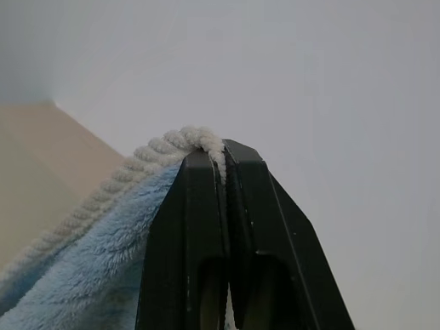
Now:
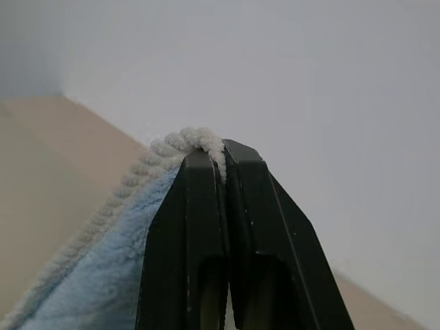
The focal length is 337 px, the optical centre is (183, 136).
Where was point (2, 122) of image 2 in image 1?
out of view
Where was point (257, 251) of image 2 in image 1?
on the gripper
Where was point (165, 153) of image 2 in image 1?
moved
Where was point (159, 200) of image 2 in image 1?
on the gripper
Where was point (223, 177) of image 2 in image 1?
on the gripper
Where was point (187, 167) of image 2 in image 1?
on the gripper
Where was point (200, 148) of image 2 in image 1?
on the gripper
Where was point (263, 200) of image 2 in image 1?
on the gripper
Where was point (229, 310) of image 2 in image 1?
on the gripper
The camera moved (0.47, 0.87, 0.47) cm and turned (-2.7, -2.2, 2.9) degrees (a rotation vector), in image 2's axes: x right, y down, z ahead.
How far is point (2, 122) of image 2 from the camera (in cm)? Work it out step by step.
In image 1: out of view, so can't triangulate
Depth by eye ≈ 82.3 cm
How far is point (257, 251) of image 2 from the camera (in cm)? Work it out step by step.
In image 1: it moves with the camera, so can't triangulate
Depth by eye ≈ 6.0 cm
